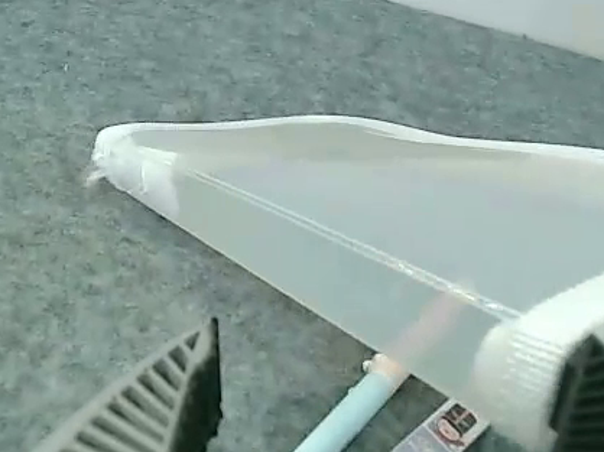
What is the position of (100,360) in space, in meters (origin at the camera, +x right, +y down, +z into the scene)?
(-0.069, 0.046, 0.219)

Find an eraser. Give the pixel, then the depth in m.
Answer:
(432, 444), 0.215 m

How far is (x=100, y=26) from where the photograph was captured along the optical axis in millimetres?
335

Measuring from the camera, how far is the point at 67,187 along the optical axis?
0.264 meters

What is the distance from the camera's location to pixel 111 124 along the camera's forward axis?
29.0cm

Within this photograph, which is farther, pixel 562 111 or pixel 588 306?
pixel 562 111

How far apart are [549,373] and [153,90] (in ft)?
0.768

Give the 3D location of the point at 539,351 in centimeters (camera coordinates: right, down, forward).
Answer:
(4.9, 2.6, 13.5)

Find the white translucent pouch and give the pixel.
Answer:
(411, 223)

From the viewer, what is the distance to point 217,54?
337 mm

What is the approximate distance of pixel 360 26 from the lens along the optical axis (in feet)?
1.240

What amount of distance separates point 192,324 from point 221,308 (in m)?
0.013

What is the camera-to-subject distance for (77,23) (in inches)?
13.14

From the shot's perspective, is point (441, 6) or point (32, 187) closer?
point (32, 187)

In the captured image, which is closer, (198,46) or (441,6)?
(198,46)

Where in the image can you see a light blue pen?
[331,441]

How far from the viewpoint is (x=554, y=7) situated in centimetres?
41.9

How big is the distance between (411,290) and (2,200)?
171 mm

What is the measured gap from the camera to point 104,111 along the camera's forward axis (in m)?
0.295

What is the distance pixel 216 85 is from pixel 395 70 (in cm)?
9.9
